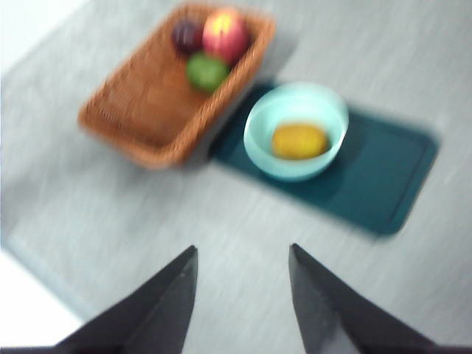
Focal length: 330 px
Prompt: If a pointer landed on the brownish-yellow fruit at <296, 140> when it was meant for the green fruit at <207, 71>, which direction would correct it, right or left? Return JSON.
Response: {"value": "left"}

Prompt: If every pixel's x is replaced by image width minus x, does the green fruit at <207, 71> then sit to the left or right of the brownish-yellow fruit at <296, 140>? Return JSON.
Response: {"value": "right"}

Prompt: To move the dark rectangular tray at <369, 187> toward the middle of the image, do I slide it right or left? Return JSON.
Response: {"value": "left"}

